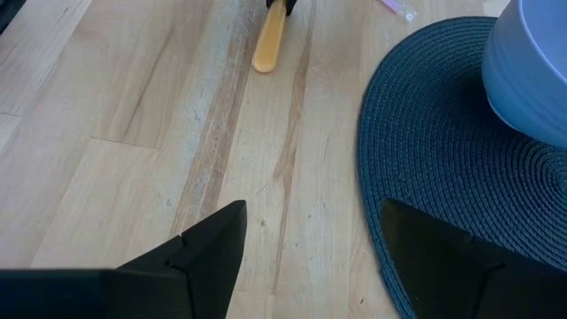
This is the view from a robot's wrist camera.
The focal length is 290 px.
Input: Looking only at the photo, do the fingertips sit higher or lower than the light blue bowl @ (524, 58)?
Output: lower
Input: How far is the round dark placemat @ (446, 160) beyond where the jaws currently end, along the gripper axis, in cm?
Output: 12.0
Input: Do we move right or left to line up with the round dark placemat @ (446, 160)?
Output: right
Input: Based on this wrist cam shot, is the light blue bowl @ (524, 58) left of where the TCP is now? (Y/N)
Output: N
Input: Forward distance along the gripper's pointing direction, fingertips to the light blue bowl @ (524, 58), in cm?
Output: 10.5
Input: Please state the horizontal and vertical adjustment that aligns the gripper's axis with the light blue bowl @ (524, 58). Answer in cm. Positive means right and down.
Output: 14.9, -5.3
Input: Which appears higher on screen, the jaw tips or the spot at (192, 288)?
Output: the jaw tips
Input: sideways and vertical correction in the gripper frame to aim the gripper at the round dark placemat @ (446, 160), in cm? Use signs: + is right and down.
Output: 11.9, 2.5
